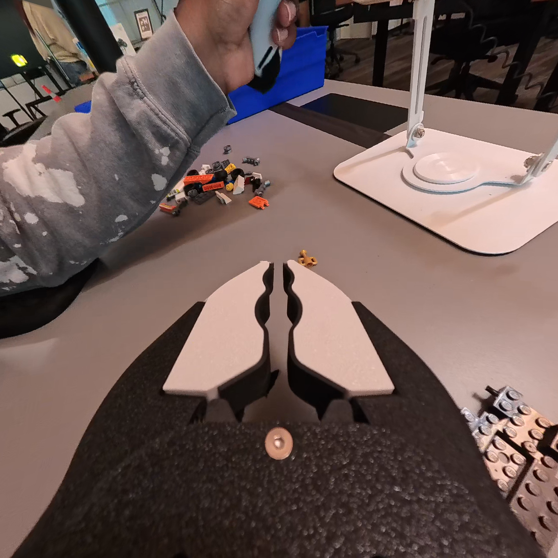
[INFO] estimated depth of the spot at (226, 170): 390 mm
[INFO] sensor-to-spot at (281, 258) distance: 248 mm
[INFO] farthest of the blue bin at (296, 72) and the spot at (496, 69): the spot at (496, 69)
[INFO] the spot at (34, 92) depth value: 4031 mm
